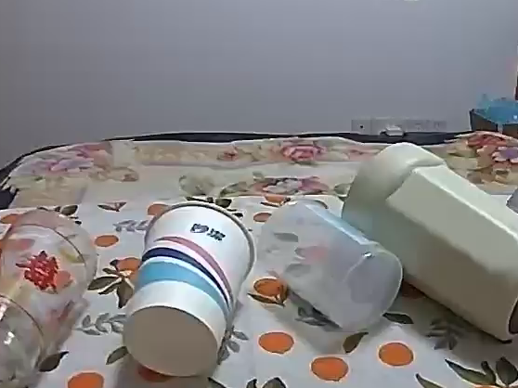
If the arm must stay on the far side of the cream flask from the striped paper cup, which side of the cream flask should it be on, right or left? Answer: Right
Want the cream flask closer to the image centre? Push it from which side, right or left? Answer: Right
